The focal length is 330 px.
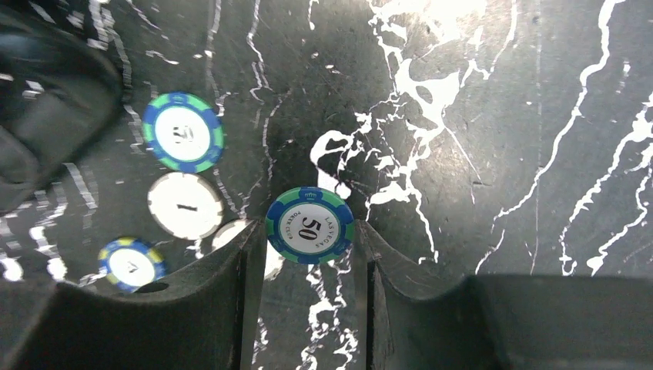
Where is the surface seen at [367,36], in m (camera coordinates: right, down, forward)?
(0.017, -0.063, 0.138)

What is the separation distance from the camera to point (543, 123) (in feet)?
0.48

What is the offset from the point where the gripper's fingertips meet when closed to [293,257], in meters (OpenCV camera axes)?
(-0.008, 0.014, 0.007)

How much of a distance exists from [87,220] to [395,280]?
19.4cm

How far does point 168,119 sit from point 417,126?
11.8cm

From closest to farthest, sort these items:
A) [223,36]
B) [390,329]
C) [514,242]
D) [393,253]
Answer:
[390,329], [393,253], [223,36], [514,242]

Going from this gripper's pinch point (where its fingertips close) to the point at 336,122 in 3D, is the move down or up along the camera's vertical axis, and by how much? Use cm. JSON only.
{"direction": "up", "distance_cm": 4.8}

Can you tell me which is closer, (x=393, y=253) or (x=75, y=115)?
(x=393, y=253)

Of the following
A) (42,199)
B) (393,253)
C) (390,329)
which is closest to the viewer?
(390,329)

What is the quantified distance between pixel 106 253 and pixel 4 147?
0.08m

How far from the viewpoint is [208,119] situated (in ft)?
0.52

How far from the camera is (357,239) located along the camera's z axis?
4.77 inches

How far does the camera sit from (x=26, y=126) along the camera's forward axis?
0.15 meters

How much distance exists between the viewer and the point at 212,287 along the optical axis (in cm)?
7.5

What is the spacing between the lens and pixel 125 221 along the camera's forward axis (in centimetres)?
19.1

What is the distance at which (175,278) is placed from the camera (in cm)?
8.3

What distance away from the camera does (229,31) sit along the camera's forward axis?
143 mm

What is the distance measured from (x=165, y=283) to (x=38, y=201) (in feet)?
0.56

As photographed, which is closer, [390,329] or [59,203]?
[390,329]

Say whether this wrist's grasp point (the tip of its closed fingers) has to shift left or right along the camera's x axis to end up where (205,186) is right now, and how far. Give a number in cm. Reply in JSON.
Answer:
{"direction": "left", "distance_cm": 5.5}

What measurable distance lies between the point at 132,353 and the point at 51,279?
231 mm

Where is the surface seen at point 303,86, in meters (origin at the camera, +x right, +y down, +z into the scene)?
(-0.010, -0.045, 0.149)

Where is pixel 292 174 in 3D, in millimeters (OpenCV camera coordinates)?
(-17, -7, 168)

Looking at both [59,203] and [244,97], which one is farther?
[59,203]

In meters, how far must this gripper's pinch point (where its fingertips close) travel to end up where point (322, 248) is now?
0.01

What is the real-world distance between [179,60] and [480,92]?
13.4 cm

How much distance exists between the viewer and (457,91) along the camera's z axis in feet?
0.47
